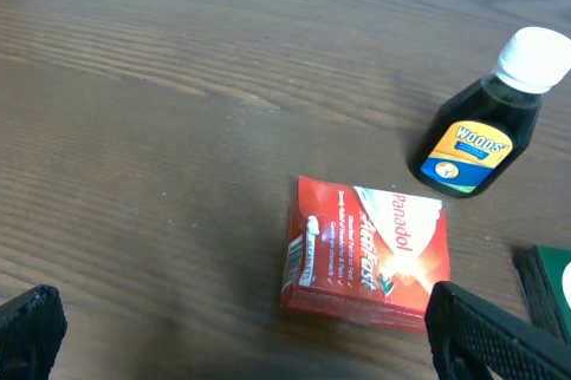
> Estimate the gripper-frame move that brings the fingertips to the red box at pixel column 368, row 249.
right by 0.070 meters, down by 0.053 meters, forward by 0.089 meters
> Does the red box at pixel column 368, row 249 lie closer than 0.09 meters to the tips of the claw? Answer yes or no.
no
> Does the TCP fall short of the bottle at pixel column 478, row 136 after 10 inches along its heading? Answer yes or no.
no
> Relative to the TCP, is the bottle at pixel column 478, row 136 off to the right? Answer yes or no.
yes
